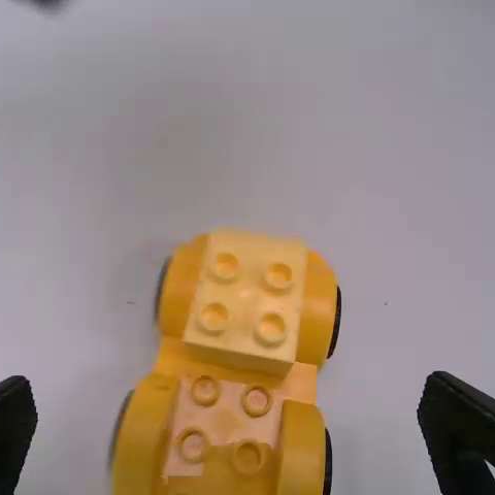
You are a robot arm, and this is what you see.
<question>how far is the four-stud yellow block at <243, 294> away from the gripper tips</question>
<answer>0.034 meters.</answer>
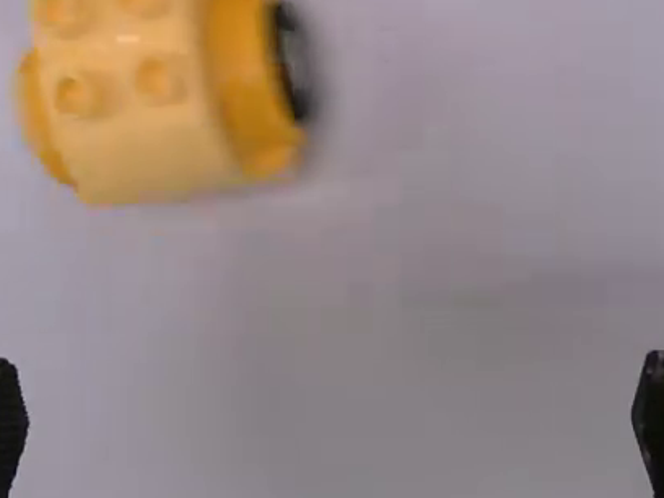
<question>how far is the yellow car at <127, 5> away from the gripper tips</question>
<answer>0.076 meters.</answer>
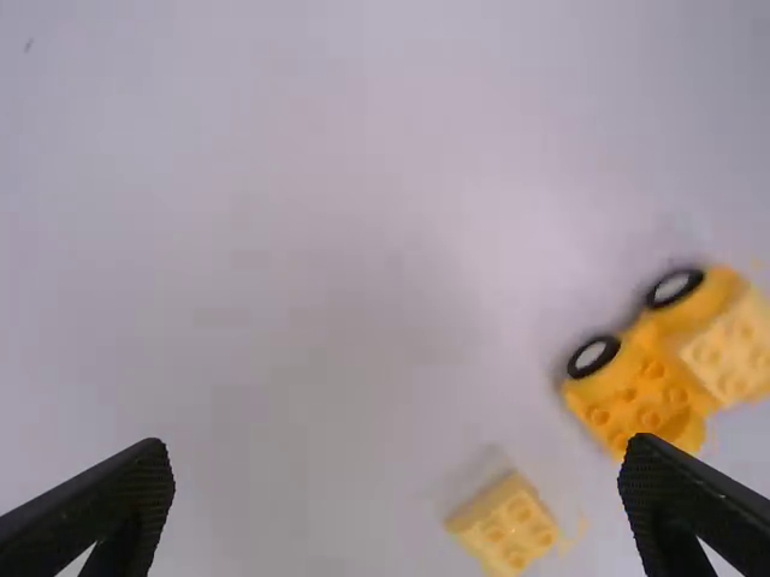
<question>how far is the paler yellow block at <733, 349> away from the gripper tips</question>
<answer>0.168 meters.</answer>
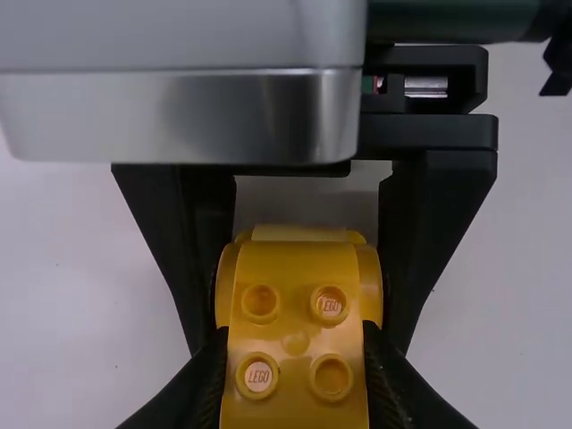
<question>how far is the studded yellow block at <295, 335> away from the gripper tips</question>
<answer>0.014 meters.</answer>
